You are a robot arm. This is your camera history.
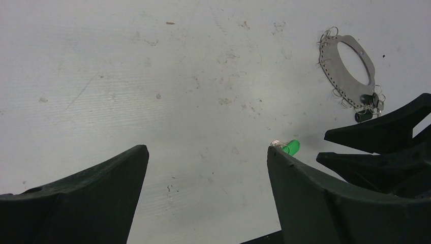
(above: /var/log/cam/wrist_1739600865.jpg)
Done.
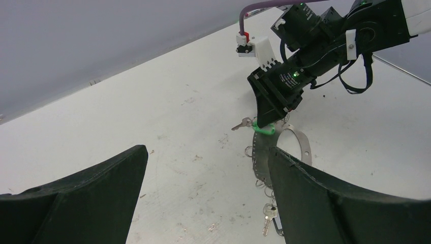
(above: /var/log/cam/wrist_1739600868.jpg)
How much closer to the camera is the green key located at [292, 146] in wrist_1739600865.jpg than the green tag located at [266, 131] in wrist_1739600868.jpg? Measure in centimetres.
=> 8.9 centimeters
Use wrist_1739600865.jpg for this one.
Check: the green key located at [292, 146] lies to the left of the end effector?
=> no
